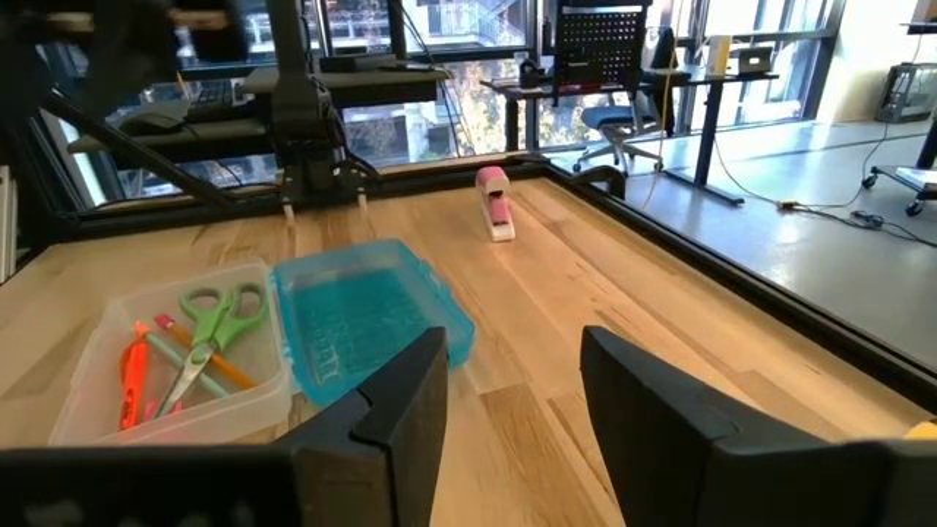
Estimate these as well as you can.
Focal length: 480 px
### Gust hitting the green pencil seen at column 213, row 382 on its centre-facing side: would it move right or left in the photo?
Left

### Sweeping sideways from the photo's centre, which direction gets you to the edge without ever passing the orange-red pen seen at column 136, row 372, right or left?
Right

